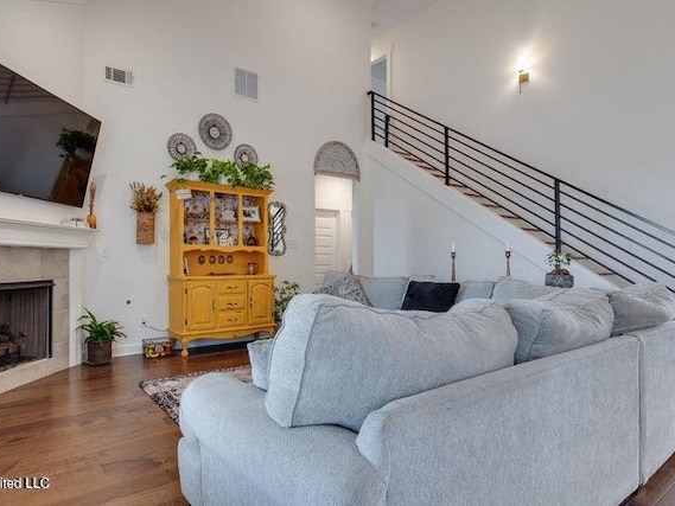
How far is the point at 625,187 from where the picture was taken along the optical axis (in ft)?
14.7

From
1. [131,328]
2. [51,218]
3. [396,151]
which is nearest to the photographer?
[51,218]

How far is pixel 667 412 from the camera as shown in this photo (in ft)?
6.40

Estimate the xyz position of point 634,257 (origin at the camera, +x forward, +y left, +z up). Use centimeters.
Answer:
(443, -309, -5)

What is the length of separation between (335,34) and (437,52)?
168cm

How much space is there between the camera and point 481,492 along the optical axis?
3.36 feet

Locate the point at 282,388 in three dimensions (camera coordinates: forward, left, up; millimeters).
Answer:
(968, 129, -317)

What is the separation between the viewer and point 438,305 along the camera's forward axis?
3.92m

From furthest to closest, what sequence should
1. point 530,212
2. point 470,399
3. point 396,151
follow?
point 396,151, point 530,212, point 470,399

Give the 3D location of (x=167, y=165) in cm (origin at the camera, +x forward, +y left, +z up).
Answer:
(459, 191, 98)

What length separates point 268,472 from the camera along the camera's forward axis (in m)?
0.94

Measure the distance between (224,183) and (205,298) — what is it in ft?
4.40

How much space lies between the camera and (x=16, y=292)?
11.3ft

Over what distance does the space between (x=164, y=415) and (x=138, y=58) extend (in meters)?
3.76

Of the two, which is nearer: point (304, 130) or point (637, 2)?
point (637, 2)

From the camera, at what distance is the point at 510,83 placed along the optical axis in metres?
5.60

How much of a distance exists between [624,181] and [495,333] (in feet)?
14.0

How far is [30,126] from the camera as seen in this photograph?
10.4 feet

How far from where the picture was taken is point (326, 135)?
601 centimetres

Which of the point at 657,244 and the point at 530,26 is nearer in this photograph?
the point at 657,244

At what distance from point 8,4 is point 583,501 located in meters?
4.82

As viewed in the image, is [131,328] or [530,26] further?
[530,26]

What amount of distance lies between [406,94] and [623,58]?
3322 mm
